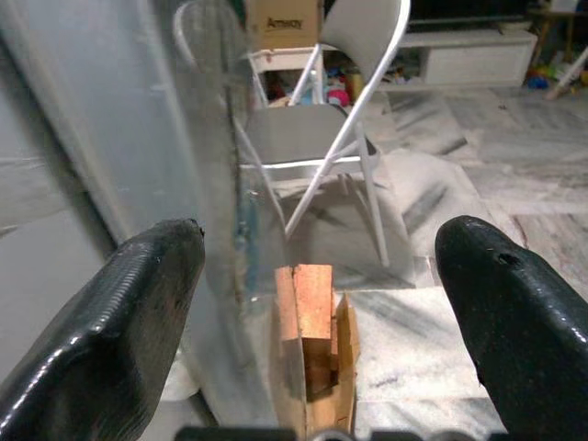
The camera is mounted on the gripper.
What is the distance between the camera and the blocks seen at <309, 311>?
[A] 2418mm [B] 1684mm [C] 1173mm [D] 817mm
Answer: [D]
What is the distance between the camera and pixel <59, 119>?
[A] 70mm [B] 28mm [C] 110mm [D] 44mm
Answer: [C]
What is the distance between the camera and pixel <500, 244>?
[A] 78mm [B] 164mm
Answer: [A]
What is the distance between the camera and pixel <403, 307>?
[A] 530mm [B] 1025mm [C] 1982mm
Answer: [B]
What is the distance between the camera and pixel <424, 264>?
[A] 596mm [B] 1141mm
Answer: [B]
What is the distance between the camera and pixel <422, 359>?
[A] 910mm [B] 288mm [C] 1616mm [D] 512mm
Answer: [A]
